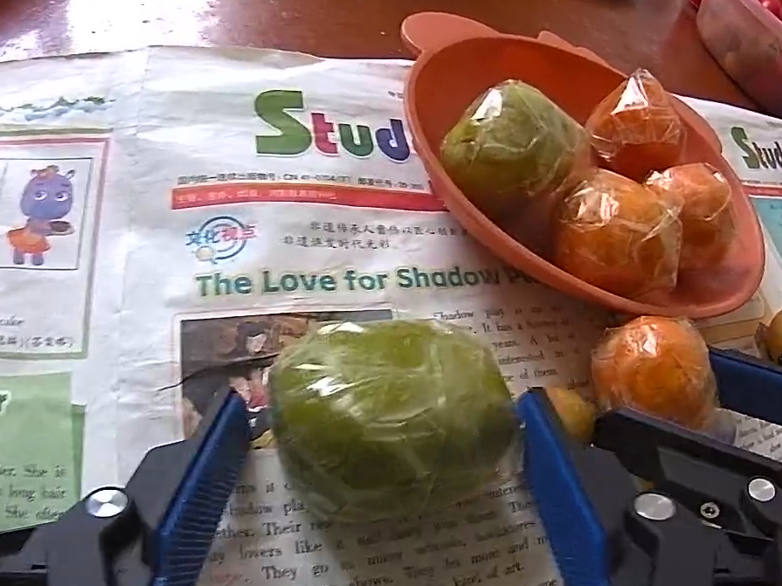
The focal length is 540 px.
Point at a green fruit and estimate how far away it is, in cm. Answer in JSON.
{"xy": [390, 416], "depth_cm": 9.5}
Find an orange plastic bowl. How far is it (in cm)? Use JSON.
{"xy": [467, 57], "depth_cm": 19.9}
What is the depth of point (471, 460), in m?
0.100
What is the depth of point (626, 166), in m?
0.197
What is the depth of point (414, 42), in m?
0.188
